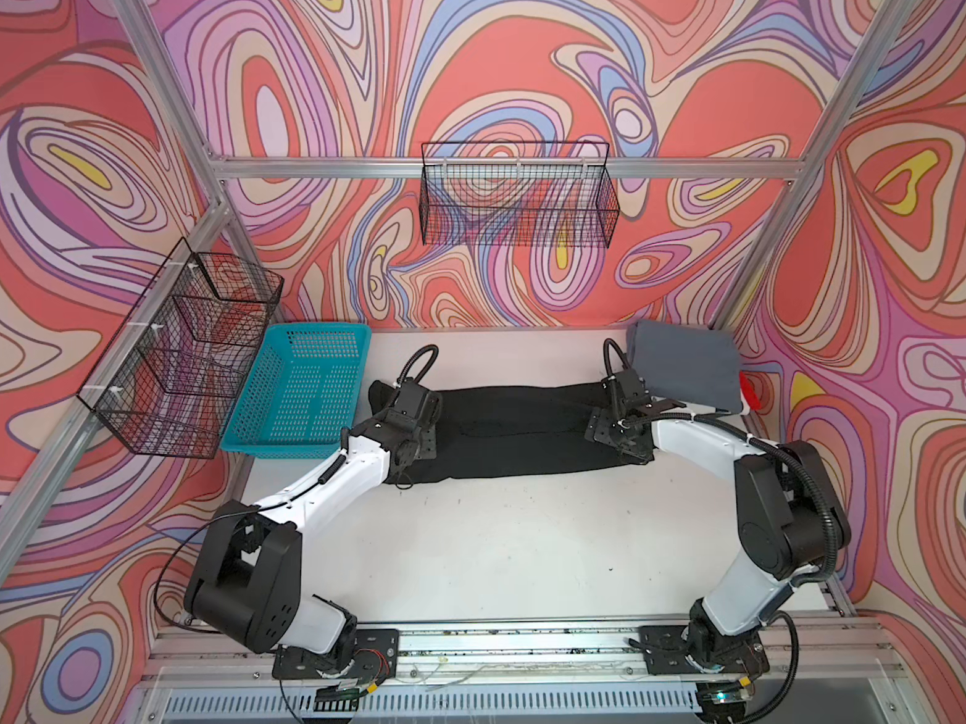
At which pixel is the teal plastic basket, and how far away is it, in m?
(296, 390), 1.112 m
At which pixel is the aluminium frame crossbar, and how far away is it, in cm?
(220, 166), 91.1 cm
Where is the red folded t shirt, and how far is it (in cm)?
(749, 390), 113.0 cm
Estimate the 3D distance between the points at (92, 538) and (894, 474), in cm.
123.5
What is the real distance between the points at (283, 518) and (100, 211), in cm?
57.6
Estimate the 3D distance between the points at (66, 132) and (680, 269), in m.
1.203
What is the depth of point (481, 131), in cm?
90.7
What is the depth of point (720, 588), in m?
0.624
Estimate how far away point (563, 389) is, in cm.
110.5
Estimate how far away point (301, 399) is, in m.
1.090
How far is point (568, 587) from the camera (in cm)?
82.0
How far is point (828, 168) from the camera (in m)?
0.896
